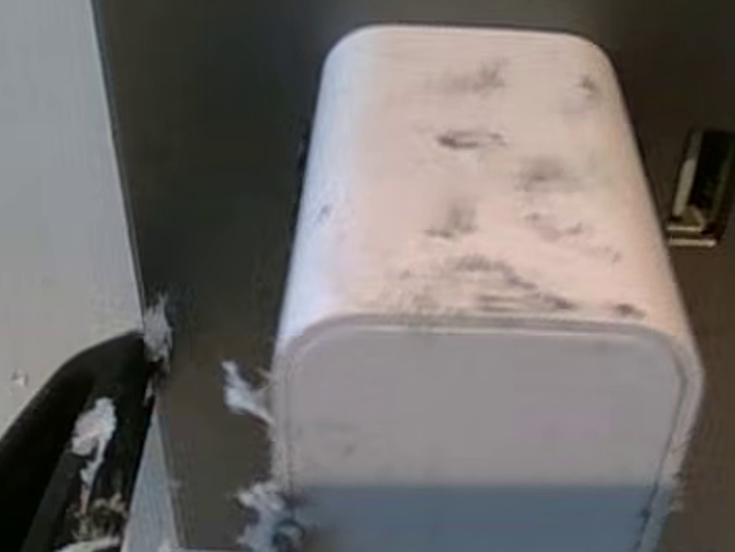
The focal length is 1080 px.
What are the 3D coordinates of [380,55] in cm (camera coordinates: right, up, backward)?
(0.1, 1.7, -8.8)

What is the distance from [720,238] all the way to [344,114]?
38 mm

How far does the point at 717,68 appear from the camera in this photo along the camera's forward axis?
9.1 centimetres

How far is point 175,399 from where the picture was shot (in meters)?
0.114

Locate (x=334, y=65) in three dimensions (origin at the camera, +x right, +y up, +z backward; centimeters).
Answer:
(-0.3, 1.7, -9.0)

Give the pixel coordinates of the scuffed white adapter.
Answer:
(484, 466)

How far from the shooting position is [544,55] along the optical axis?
0.089m

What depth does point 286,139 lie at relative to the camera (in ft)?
0.314

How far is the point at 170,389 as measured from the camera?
0.113m

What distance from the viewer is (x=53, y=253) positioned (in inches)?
4.76

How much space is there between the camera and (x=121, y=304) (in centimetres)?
12.4

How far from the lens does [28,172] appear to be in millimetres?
115
